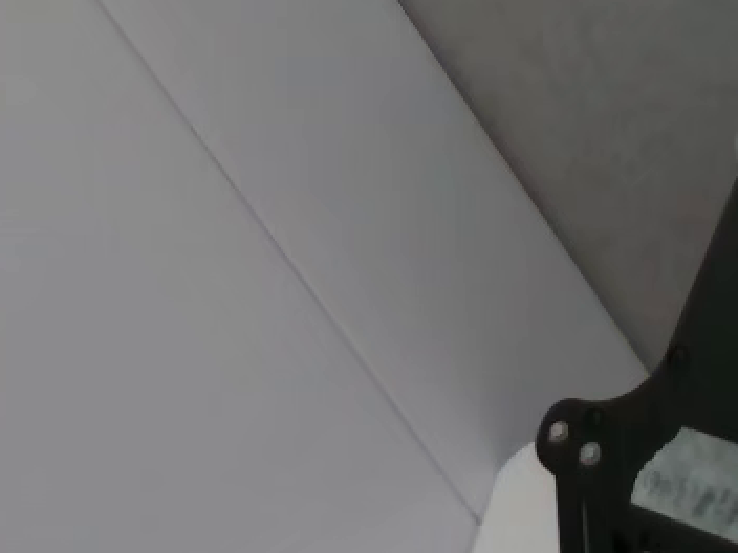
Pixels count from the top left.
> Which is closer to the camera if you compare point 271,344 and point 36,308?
Point 36,308.
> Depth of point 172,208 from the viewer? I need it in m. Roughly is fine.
0.54m.
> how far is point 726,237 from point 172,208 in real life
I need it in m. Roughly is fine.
0.37m.
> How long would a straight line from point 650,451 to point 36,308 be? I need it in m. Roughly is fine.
0.33m.
